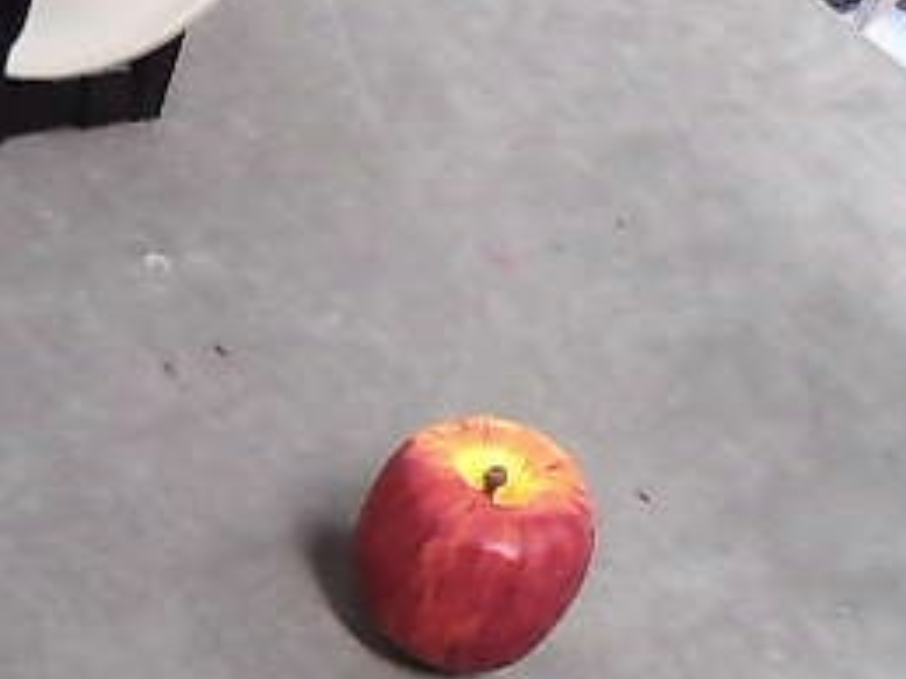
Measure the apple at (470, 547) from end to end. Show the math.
Real span ≈ 7.9 cm
Opposite edges: (417, 655), (531, 427)
Span in pixels = √((531 − 417)² + (655 − 427)²) = 255 px
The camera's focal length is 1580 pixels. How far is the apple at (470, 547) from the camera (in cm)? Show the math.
Depth = focal length × real span ÷ span in pixels = 1580 × 7.9 ÷ 255 = 48.9 cm
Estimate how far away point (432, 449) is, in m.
0.467
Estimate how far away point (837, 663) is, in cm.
57.2
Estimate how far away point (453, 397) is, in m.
0.589
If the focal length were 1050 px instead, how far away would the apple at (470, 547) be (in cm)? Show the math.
Depth = focal length × real span ÷ span in pixels = 1050 × 7.9 ÷ 255 = 32.5 cm
